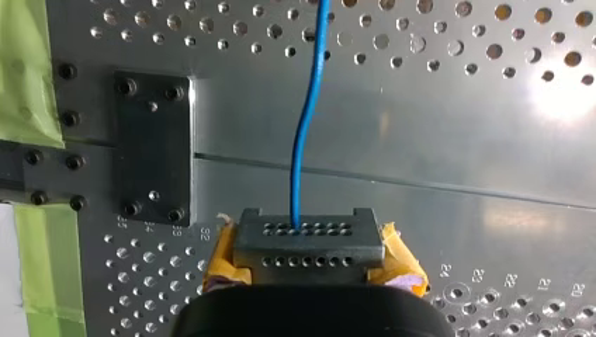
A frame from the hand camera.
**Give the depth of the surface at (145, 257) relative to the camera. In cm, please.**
I'd say 30.3 centimetres.

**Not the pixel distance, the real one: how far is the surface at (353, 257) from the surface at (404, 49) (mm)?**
That's roughly 156 millimetres.

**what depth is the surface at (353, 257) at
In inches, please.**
4.6 inches.

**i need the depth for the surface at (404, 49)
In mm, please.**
Approximately 233 millimetres.

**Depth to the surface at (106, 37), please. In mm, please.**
257 millimetres.

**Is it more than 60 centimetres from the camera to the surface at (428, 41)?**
No.

